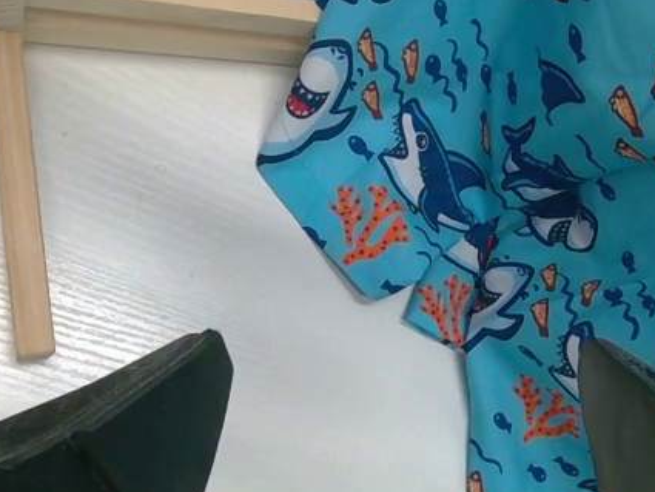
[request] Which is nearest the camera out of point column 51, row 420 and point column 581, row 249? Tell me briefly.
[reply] Point column 51, row 420 is closest.
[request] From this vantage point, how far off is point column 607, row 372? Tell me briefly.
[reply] About 0.117 m.
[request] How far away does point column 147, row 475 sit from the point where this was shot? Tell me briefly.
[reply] The camera is 0.111 m from point column 147, row 475.
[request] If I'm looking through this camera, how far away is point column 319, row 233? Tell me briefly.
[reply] Around 0.337 m.
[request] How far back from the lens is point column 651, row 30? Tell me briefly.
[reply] I'd estimate 0.264 m.
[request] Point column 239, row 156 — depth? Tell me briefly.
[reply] Roughly 0.330 m.
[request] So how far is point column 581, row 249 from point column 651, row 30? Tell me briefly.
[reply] Approximately 0.111 m.
